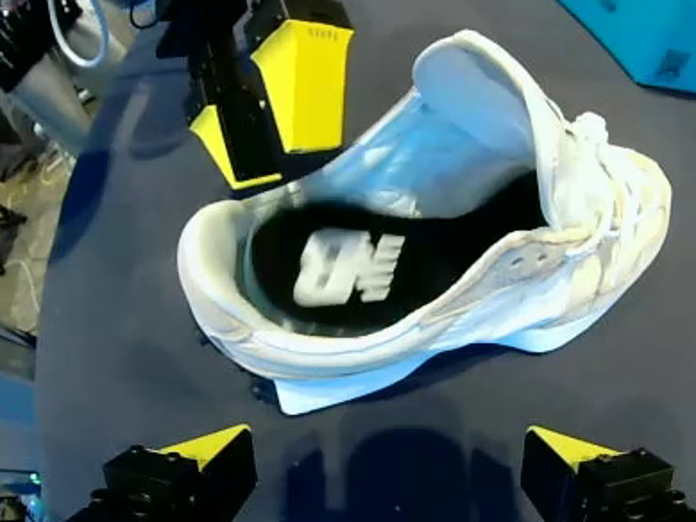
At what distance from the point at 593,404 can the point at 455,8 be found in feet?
1.47

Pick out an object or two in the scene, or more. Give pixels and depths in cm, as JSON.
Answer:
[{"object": "insole", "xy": [330, 265], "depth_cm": 18.0}]

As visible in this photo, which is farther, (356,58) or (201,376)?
(356,58)

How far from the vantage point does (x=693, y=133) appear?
25.8 cm

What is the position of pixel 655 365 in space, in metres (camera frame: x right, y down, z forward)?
(0.201, 0.065, 0.179)

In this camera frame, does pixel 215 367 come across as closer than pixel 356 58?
Yes

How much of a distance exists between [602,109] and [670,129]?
3.41 inches

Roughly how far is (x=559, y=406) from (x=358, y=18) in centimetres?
43.9

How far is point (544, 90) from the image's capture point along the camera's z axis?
0.29 metres

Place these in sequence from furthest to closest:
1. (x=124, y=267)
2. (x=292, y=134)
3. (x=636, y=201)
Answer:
(x=124, y=267), (x=636, y=201), (x=292, y=134)

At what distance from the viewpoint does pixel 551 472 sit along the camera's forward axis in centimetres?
7.7

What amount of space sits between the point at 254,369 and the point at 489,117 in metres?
0.14

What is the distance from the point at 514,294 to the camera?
137 mm

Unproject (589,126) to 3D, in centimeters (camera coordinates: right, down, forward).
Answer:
(11.3, -6.9, 14.6)

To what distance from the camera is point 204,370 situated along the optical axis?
0.23 m

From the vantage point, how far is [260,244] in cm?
16.1

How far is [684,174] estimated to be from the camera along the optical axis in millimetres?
238

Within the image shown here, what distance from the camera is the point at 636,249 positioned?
161mm
